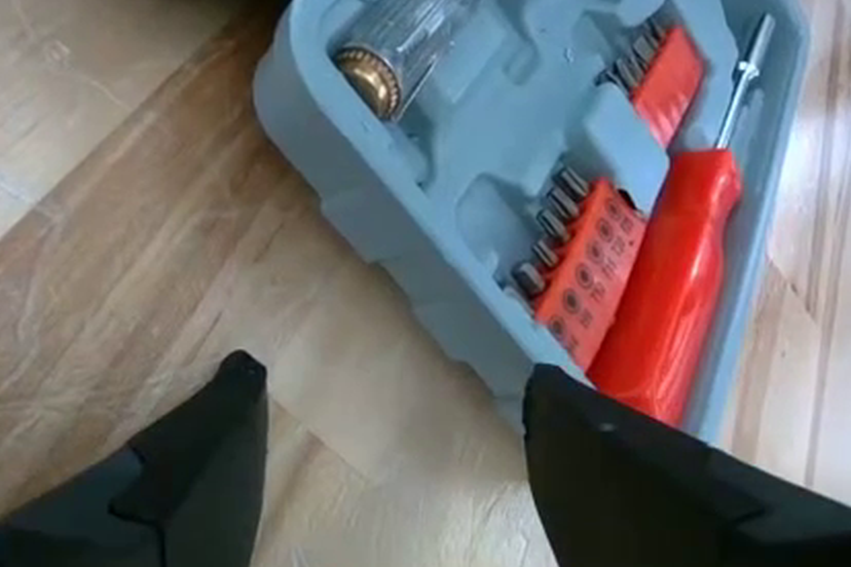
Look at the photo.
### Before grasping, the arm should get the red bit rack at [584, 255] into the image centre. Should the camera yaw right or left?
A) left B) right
B

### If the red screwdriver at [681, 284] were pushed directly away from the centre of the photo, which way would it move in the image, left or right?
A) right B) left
A

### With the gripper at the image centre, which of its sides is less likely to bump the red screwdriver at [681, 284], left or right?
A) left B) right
A

